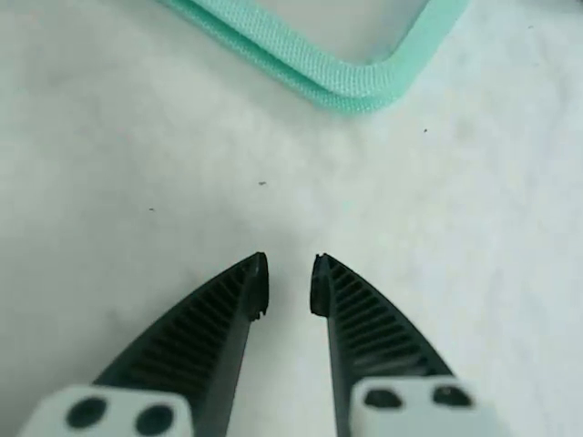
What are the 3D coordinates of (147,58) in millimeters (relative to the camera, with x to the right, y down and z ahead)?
(-61, -63, 163)

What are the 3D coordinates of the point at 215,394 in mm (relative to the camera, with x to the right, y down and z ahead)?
(-19, 38, 89)

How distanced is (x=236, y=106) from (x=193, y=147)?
23 millimetres

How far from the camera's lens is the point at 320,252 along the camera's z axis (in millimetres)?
156

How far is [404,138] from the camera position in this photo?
6.43 inches

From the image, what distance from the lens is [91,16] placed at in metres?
0.162

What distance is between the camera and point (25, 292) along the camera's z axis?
148 mm

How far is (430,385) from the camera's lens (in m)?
0.081

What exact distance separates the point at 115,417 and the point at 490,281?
0.136 m

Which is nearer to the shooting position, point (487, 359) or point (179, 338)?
point (179, 338)

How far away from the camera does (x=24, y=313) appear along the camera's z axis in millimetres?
147

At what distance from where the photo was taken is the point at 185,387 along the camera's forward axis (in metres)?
0.085

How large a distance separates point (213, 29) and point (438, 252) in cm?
12.4

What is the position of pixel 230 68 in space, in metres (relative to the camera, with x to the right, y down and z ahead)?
(-0.028, -0.060, 0.164)

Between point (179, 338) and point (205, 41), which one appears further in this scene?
point (205, 41)

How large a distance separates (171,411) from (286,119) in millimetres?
116

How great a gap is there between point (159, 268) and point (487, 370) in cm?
12.6

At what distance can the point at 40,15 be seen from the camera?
0.159 m

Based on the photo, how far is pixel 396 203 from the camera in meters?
0.160

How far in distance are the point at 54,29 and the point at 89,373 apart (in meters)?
0.133

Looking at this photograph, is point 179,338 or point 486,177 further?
point 486,177
